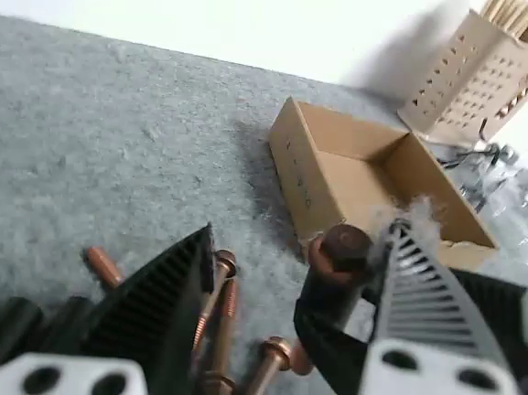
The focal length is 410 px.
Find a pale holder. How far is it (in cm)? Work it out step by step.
Pixel: (481, 66)
Edge pixels: (438, 142), (507, 33)
Size in pixels = sqrt((507 - 438)**2 + (142 - 33)**2) = 129 px
Real size ~ 15.7 cm
Distance = focal length * real size / size in pixels = 410 * 15.7 / 129 = 49.9 cm
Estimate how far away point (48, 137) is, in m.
0.29
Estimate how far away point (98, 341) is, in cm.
8.4
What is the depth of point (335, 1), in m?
0.50
